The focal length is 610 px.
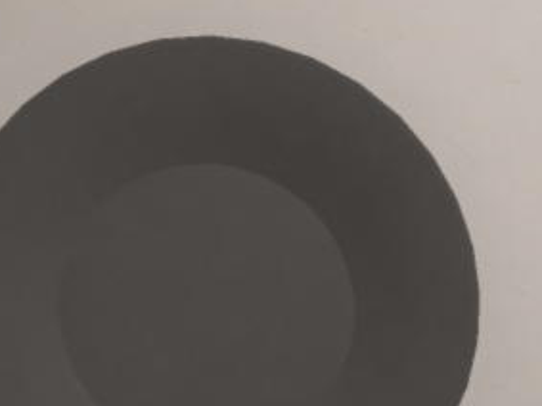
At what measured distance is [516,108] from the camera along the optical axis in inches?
8.14

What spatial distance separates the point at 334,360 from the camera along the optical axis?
0.681ft

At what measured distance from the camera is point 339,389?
0.207m

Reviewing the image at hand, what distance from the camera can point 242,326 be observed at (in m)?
0.206

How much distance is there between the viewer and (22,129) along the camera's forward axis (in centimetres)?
18.5

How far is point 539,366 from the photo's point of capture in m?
0.213

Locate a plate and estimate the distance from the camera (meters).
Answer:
(209, 299), 0.206 meters

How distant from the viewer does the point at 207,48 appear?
18.4 centimetres
